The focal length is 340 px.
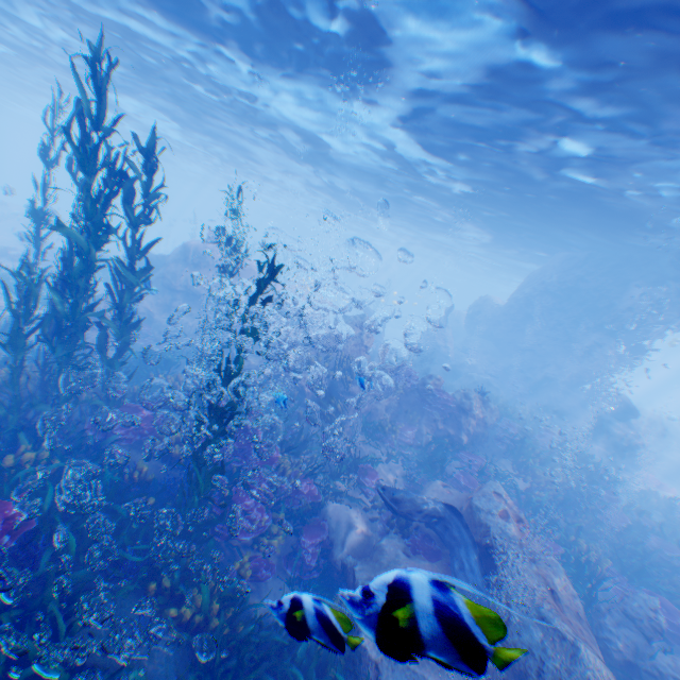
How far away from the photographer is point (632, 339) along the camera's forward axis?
21.5m

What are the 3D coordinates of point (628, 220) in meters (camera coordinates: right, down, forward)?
(13.49, -5.59, 15.90)

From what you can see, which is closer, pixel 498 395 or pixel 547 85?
pixel 547 85

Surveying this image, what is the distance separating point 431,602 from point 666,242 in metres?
23.2

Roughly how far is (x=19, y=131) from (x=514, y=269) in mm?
97974

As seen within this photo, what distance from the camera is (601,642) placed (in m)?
7.77

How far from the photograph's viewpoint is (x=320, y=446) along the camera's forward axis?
1157 centimetres

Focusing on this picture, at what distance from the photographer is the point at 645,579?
1058 cm

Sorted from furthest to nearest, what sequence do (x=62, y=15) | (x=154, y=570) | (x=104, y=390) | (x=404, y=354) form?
(x=404, y=354) > (x=62, y=15) > (x=104, y=390) > (x=154, y=570)

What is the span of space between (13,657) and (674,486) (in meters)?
35.7

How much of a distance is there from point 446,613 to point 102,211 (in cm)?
906

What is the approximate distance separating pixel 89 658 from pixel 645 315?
86.1 feet

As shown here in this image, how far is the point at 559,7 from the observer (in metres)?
7.00

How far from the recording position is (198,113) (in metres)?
21.2

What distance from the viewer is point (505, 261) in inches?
1409

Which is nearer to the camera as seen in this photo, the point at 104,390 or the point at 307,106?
the point at 104,390

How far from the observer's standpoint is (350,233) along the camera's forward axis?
55406 millimetres

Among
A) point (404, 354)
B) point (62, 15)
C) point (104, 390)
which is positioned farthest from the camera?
point (404, 354)

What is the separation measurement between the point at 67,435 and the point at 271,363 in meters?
7.35

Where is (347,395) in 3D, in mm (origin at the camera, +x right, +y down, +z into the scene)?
(325, 2274, 13859)

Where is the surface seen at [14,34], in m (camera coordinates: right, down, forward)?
(-17.63, -16.54, 18.41)

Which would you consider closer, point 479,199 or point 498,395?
point 479,199

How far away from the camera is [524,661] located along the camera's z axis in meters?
5.36
